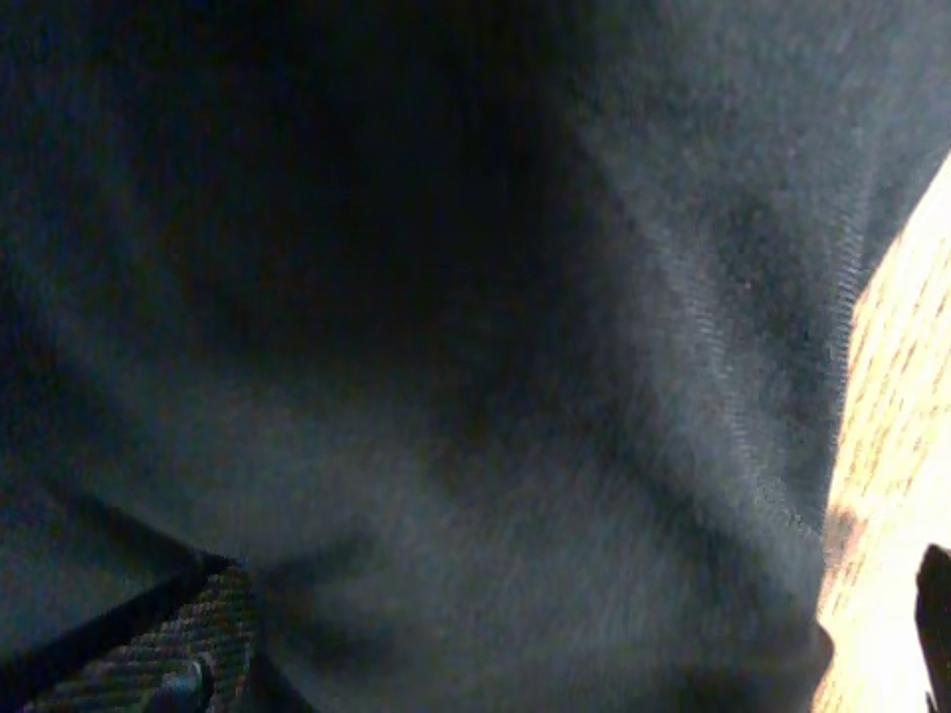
the black garment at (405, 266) lateral side relative to the gripper ... left
Camera frame vertical offset sign from the tool axis for the black garment ... up
axial distance tip to the black garment ... 1.3 centimetres
